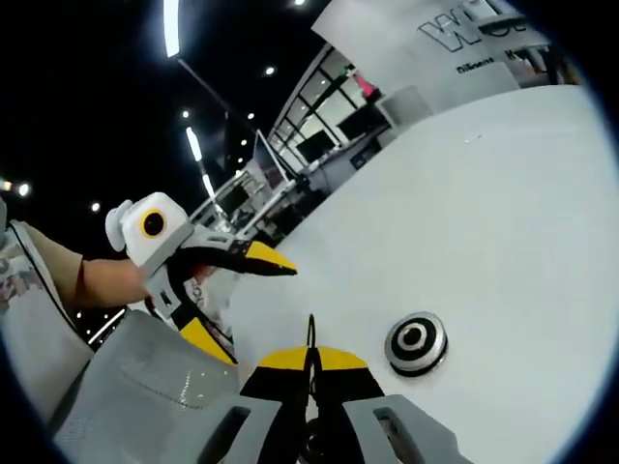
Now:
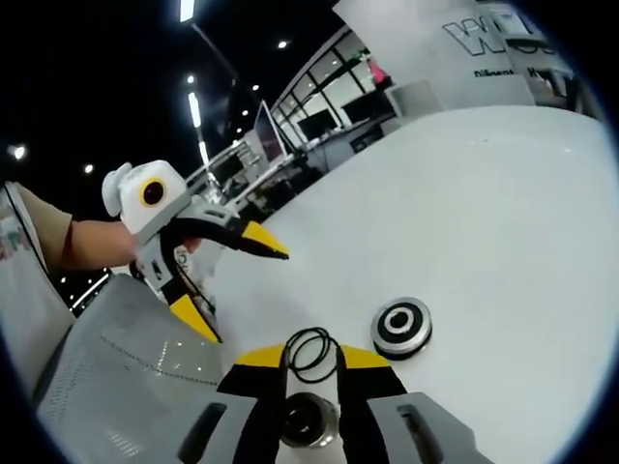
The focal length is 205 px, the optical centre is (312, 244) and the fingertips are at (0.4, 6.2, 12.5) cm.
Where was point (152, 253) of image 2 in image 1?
[160, 284]
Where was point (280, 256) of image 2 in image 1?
[288, 272]
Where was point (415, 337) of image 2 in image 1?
[430, 352]
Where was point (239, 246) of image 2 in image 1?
[246, 269]
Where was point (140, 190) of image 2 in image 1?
[140, 223]
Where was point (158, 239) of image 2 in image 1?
[164, 269]
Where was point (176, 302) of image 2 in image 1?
[186, 326]
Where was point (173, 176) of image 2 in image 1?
[172, 206]
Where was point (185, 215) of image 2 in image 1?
[189, 244]
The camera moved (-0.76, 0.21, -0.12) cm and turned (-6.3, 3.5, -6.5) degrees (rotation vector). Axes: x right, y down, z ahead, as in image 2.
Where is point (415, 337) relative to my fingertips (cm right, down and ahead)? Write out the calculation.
In image 1: (430, 352)
Lens distortion: too large to triangulate
Depth by eye ≈ 10.7 cm
Right of the camera ≈ 6.5 cm
Down from the camera ≈ 5.8 cm
From the fingertips = (right, down, depth) - fingertips = (6.5, 5.8, 10.7) - (0.4, 6.2, 12.5) = (6.1, -0.4, -1.8) cm
Between the fingers? no
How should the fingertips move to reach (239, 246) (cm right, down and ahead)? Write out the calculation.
In image 1: (246, 269)
Lens distortion: small
Corrected for the turn = (246, 269) rotated by (6.3, -3.5, 6.5) degrees = (231, 238)
Disparity in x = 231 - 239 = -8 px, too small to triangulate
Depth by eye ≈ 19.0 cm
Right of the camera ≈ -7.0 cm
Down from the camera ≈ 0.3 cm
From the fingertips = (right, down, depth) - fingertips = (-7.0, 0.3, 19.0) - (0.4, 6.2, 12.5) = (-7.4, -5.9, 6.5) cm
Between the fingers? no
